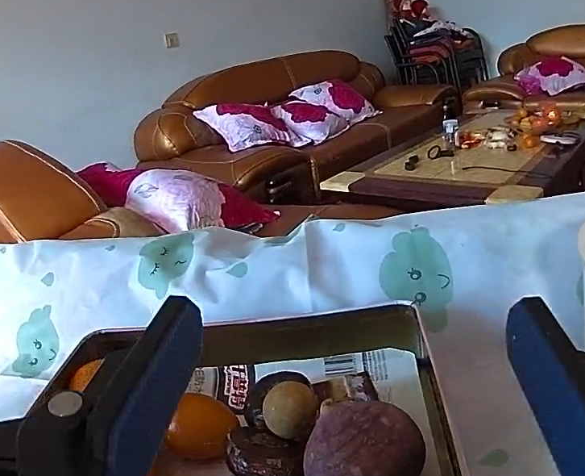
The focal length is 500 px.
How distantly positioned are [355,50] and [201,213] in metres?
3.08

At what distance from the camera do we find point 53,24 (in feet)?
7.39

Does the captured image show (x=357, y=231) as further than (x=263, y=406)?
Yes

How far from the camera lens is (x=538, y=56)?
333.5 centimetres

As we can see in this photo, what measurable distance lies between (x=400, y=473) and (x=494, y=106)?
3.23 m

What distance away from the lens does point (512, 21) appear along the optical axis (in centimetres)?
366.7

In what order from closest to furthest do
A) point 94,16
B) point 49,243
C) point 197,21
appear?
point 49,243, point 94,16, point 197,21

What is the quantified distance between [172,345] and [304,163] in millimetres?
2301

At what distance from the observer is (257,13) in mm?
3237

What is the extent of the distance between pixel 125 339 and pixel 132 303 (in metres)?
0.05

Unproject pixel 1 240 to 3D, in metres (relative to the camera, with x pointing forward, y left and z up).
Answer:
(1.211, 0.814, -0.034)

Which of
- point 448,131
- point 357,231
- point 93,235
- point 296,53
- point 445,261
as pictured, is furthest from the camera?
point 296,53

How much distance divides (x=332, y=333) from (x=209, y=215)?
1.22 meters

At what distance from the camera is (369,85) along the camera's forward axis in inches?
143.42

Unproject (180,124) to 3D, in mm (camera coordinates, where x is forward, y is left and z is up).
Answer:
(2573, 614, 593)

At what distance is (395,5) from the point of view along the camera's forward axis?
4.05 meters

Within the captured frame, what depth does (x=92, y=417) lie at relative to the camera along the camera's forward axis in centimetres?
7.8

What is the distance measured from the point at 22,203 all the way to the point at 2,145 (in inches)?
12.92

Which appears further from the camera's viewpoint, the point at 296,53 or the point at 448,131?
the point at 296,53

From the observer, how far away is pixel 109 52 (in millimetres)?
2526

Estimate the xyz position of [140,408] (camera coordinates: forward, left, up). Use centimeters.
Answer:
(8.5, 2.8, -3.2)

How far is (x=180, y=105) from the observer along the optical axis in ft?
8.80

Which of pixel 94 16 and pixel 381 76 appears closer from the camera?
pixel 94 16
